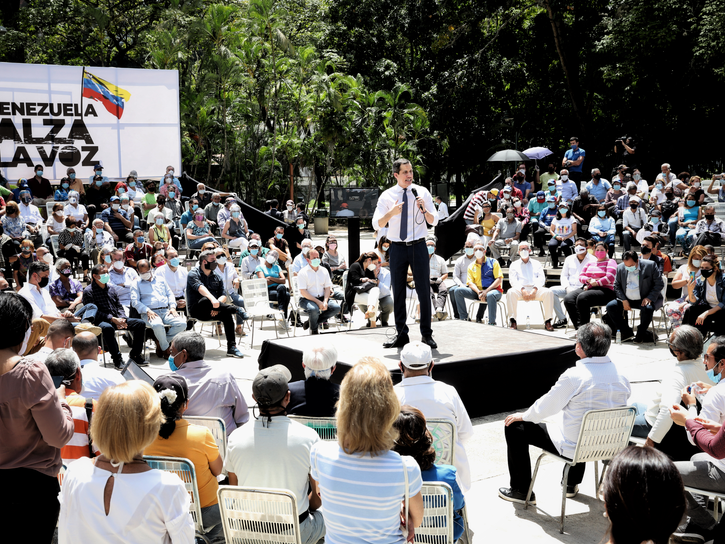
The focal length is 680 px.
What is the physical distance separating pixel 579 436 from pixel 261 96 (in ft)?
72.5

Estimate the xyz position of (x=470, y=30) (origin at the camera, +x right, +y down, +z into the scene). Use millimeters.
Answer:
(4016, -8968, 25446)

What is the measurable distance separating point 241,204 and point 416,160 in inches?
411

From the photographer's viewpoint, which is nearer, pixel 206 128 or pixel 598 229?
pixel 598 229

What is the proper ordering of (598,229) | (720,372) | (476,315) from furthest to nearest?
(598,229) > (476,315) > (720,372)

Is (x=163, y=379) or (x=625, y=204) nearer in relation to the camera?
(x=163, y=379)

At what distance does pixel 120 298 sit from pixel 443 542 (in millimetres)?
6590

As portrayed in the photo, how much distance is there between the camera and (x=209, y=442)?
337 centimetres

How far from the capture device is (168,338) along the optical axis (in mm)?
8592

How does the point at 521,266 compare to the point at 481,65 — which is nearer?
the point at 521,266

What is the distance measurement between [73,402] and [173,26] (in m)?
24.1

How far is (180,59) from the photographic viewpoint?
81.3 ft

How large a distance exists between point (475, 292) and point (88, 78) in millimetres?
12324

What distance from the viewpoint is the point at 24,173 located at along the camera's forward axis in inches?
654

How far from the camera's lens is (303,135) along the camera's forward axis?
26568mm

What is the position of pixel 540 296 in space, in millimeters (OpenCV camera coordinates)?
(2643, 357, 10189)

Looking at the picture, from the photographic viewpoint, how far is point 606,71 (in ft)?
69.6

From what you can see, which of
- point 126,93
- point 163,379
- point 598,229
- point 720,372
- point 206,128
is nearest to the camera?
point 163,379

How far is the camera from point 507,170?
92.8ft

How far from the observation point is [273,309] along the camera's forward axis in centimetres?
975

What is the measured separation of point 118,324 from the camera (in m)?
8.15

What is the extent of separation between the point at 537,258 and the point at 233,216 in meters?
6.80

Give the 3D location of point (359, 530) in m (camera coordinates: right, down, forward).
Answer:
(-0.01, 0.96, 2.56)
